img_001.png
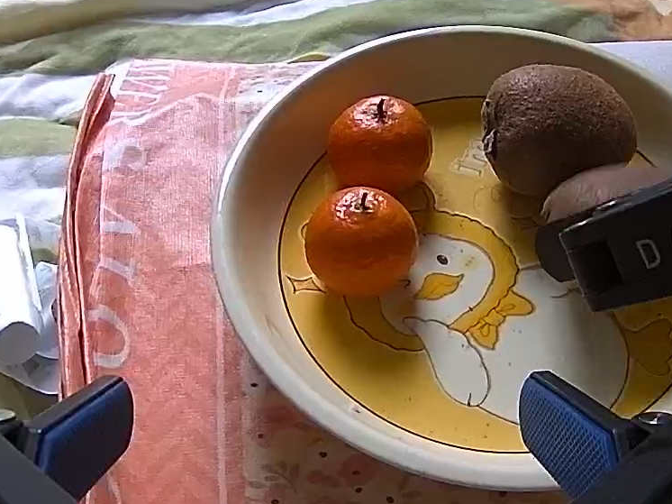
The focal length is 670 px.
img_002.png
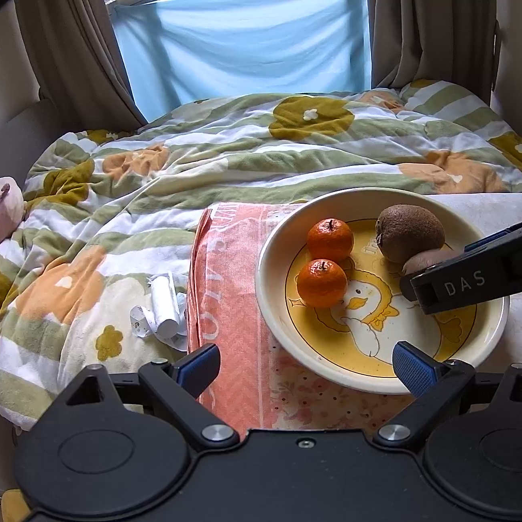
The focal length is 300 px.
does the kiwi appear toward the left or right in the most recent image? Right.
